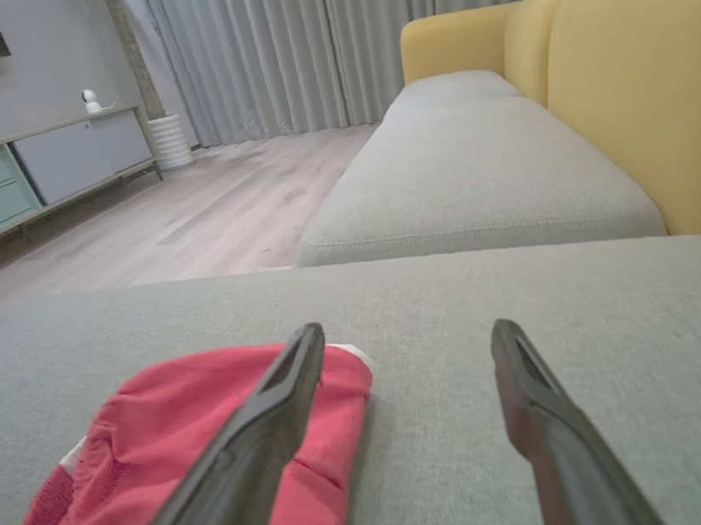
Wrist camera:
### Camera-to-point at 126,13 range?
Options: 1.57 m | 3.29 m
3.29 m

### Estimate how far from the lens the point at 519,101 is.
Options: 0.58 m | 0.27 m | 1.26 m
1.26 m

### Quick one: depth of the point at 26,458?
Options: 0.28 m | 0.14 m
0.28 m

### How far back from the lens is the point at 162,68?
Options: 3.79 m | 8.02 m | 17.00 m
3.79 m

### So how much further back is the point at 40,91 than the point at 2,210, then?
Options: 1.04 m | 0.38 m | 1.74 m | 0.63 m
0.63 m

### Let me know the depth of the point at 150,150.
Options: 3.03 m | 1.77 m
3.03 m

### I'm wondering how far the point at 2,210 is from the point at 162,68.
Options: 2.20 m | 3.37 m
2.20 m

